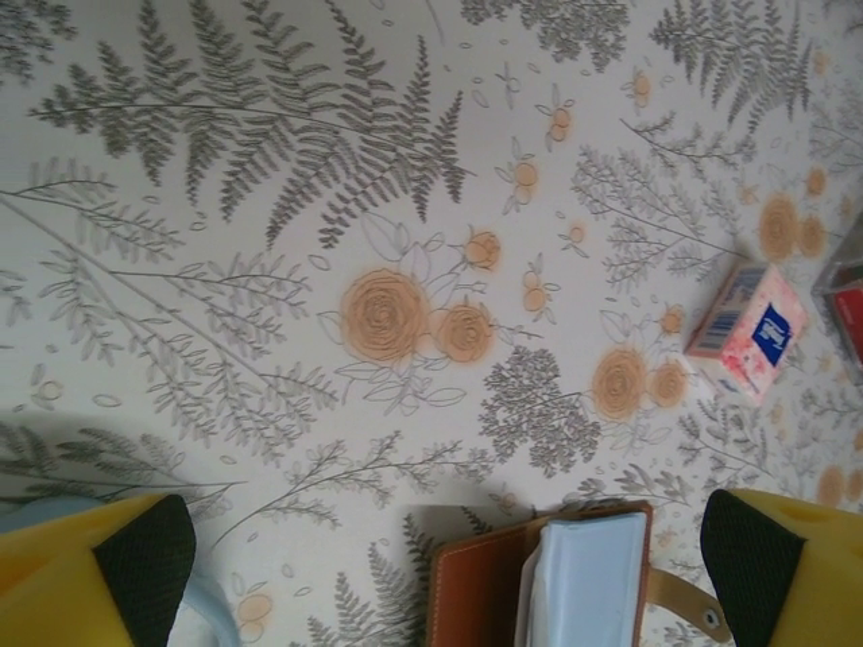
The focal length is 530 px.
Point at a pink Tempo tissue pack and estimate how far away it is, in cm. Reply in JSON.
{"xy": [753, 324], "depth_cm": 30.4}
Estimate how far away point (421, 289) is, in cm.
23.3
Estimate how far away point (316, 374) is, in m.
0.214
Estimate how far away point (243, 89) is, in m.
0.193
